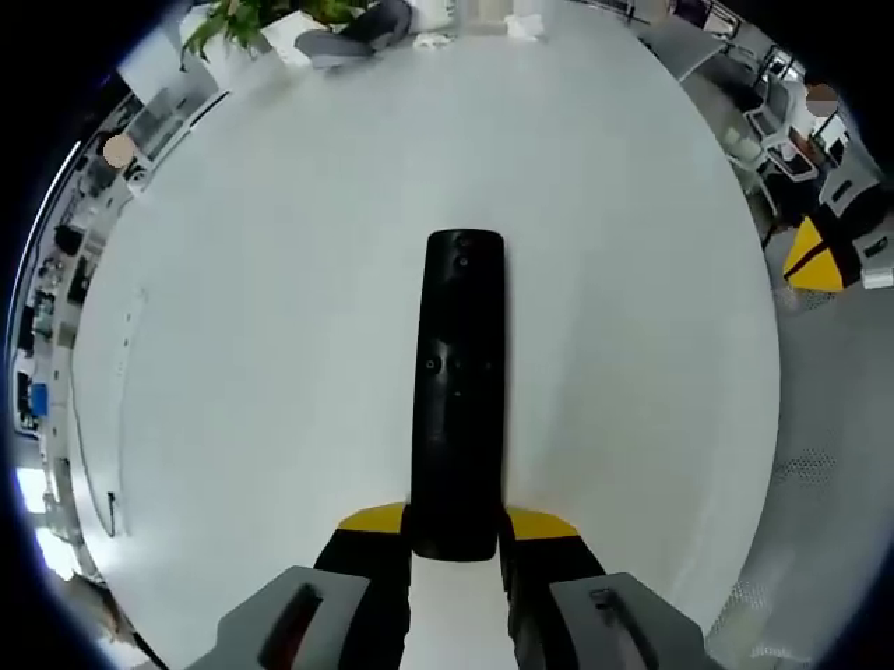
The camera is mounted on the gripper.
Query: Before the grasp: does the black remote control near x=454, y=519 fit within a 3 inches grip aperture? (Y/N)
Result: Y
